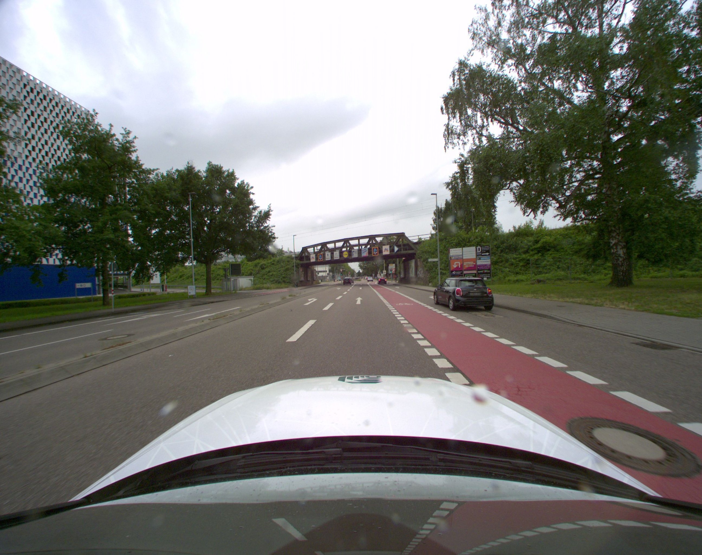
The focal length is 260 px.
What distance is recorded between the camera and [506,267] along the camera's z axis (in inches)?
1132

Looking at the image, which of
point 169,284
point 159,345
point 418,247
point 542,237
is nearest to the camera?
point 159,345

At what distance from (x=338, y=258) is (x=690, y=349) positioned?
47.1m

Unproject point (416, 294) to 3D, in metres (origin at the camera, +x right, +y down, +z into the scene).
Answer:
(4.93, 1.45, 21.27)

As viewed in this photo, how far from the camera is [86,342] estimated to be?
23.7 feet

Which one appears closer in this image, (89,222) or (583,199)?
(583,199)

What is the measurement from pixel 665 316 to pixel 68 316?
84.3ft

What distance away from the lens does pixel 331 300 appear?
1702 centimetres

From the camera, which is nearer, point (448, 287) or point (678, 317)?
point (678, 317)

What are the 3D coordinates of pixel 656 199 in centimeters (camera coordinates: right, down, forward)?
(1464, -368, 1278)

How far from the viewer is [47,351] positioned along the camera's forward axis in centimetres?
642

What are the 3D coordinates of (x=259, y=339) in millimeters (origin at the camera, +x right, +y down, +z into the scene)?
(-2415, 1568, 6583)

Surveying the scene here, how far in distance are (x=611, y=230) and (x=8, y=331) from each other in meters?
28.6

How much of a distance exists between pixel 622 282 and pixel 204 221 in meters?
37.5

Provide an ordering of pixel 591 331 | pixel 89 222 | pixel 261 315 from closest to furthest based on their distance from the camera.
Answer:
pixel 591 331, pixel 261 315, pixel 89 222

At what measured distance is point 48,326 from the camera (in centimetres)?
1175

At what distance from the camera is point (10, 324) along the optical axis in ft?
39.6

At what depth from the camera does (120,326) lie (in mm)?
10266

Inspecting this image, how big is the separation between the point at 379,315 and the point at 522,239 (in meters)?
28.5

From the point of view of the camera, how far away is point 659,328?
6432 millimetres

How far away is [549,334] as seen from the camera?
21.4 feet

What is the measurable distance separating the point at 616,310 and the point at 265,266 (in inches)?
2280

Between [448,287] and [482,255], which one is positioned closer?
[448,287]
